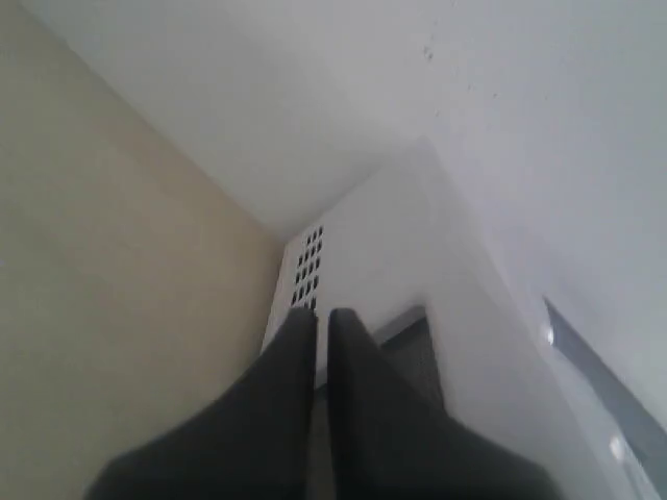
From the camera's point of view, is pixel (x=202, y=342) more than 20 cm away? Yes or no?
Yes
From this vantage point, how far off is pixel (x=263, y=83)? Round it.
Approx. 62 cm
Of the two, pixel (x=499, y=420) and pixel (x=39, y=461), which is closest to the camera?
Pixel (x=499, y=420)
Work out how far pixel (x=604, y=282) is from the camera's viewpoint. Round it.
Approx. 68 cm
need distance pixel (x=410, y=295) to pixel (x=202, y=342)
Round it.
Approx. 21 cm
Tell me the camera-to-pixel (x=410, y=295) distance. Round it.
Approx. 36 cm
